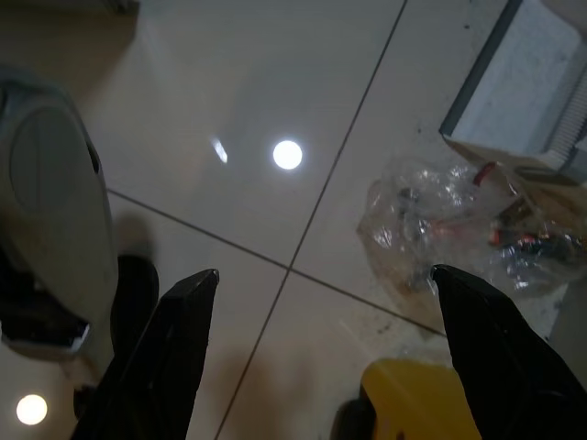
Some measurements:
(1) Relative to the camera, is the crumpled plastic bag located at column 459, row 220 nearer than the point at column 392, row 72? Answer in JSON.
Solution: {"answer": true}
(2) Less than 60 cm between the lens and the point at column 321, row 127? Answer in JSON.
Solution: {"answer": true}
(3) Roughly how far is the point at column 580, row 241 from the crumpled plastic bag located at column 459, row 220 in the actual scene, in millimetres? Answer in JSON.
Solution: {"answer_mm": 139}
